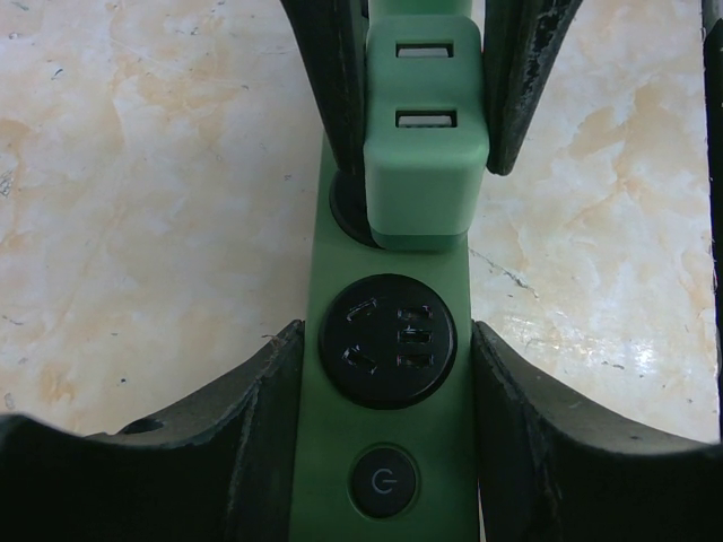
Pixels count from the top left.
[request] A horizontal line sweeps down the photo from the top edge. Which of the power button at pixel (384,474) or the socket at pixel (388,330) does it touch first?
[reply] the socket
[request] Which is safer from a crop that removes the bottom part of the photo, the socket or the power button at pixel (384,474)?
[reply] the socket
